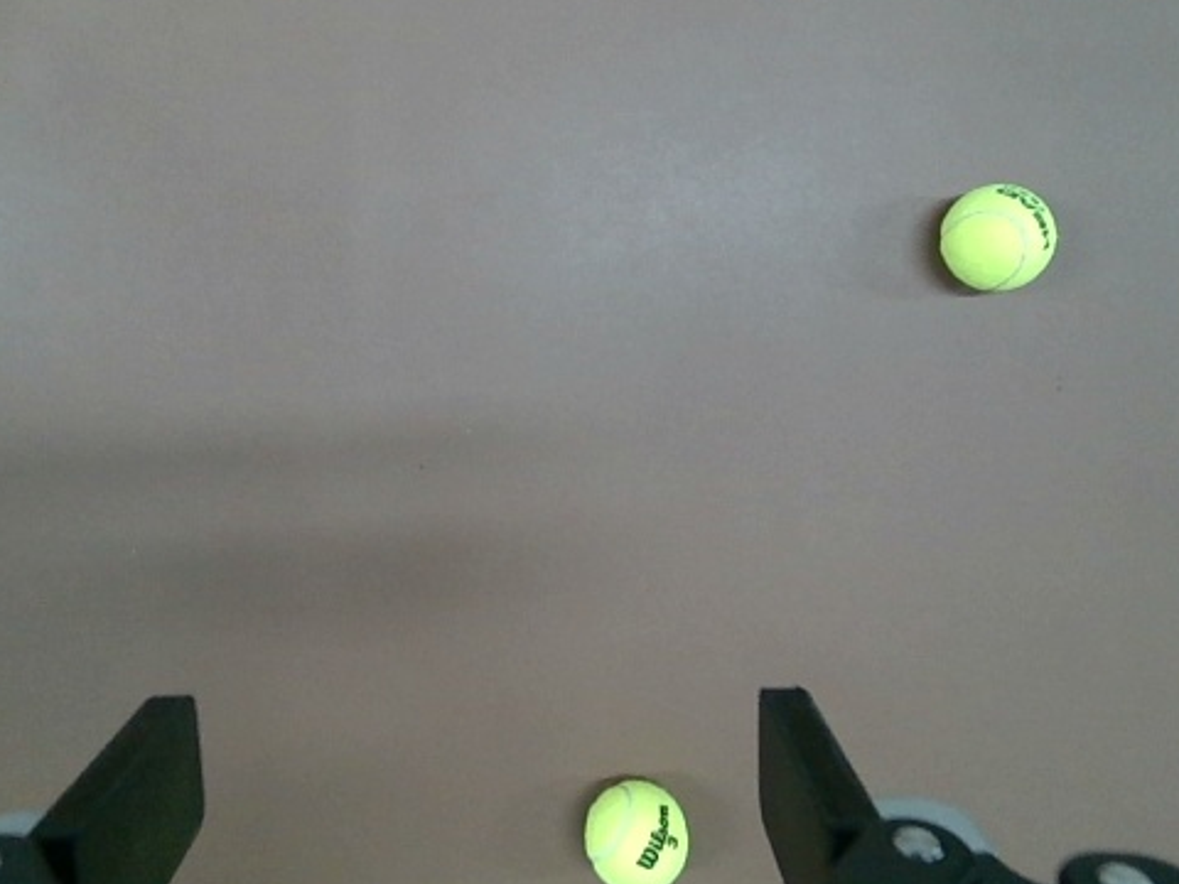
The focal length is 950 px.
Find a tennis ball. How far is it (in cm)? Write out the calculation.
Position in the image: (639, 836)
Edges: (590, 861), (681, 816)
Size in the image = sqrt((681 - 590)^2 + (861 - 816)^2) = 102 px
Physical size: about 6.5 cm
Depth = focal length * physical size / size in the image = 950 * 6.5 / 102 = 60.5 cm
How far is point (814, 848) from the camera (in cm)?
11.8
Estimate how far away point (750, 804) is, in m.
0.654
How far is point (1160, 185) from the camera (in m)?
0.621
